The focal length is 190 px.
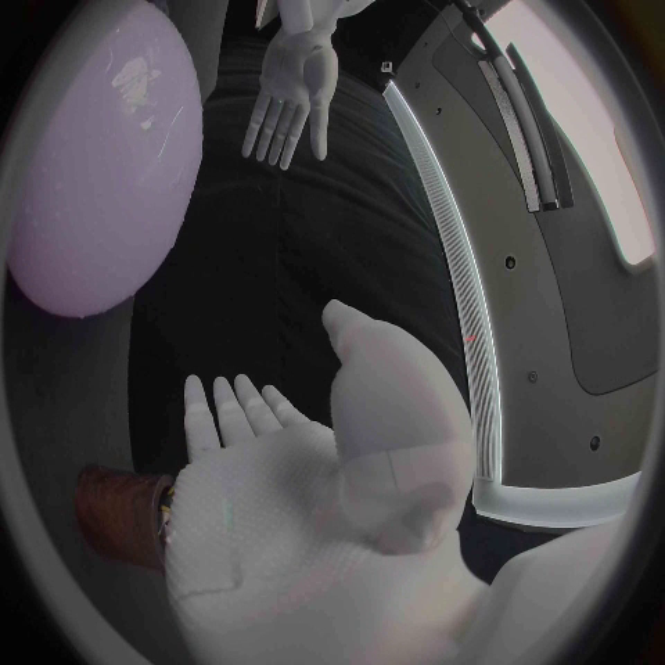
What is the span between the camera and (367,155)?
3.686 ft

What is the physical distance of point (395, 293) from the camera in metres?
0.953

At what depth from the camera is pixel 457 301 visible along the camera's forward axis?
4.002 ft

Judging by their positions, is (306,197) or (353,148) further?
(353,148)

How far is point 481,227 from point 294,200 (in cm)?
131.1

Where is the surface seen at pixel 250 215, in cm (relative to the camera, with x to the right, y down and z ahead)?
(-30.4, -36.6, 64.7)

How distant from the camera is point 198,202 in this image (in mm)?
556

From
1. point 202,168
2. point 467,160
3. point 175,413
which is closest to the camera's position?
point 175,413

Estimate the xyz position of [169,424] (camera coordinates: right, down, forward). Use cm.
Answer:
(-46.9, 22.2, 41.3)

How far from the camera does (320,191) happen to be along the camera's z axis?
0.836m

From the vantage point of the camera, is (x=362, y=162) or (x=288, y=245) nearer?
(x=288, y=245)

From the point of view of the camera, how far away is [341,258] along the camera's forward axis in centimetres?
81.7

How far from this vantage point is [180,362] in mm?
463

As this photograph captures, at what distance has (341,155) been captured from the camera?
981 millimetres

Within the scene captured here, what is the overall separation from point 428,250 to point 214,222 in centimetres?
134.8

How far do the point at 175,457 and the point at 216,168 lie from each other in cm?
89.2

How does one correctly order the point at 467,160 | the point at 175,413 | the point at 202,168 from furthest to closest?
1. the point at 467,160
2. the point at 202,168
3. the point at 175,413

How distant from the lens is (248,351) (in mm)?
569

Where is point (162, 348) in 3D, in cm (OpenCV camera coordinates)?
(-50.4, 4.2, 44.1)

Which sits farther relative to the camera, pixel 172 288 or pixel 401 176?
pixel 401 176

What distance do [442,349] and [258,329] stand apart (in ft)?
3.610

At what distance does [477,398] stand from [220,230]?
5.579 feet

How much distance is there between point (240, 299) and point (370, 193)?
93.6cm
